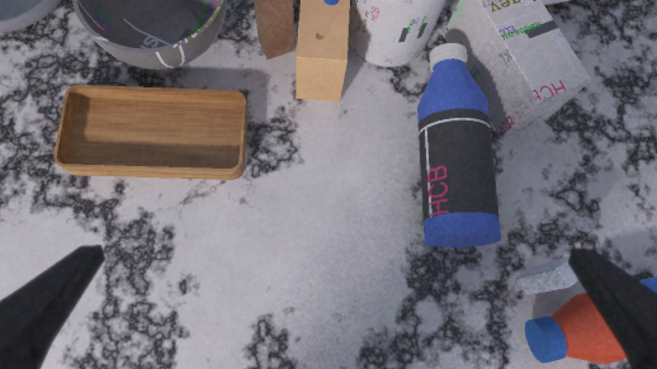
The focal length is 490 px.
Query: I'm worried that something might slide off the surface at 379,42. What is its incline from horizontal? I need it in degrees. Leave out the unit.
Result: 90
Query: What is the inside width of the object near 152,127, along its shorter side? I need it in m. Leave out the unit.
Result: 0.065
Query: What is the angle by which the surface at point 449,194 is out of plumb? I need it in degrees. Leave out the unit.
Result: 58
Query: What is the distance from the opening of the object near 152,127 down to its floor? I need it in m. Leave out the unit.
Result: 0.018
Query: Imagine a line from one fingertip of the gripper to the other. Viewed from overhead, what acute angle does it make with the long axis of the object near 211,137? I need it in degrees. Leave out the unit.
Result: 0
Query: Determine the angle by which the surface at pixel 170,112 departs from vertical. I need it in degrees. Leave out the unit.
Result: 90
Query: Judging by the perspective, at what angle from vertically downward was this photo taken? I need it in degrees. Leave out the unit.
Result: 18
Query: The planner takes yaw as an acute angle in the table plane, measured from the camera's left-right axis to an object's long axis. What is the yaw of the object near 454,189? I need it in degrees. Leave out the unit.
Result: 90
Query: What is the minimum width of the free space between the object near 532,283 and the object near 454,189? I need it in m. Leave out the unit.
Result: 0.033
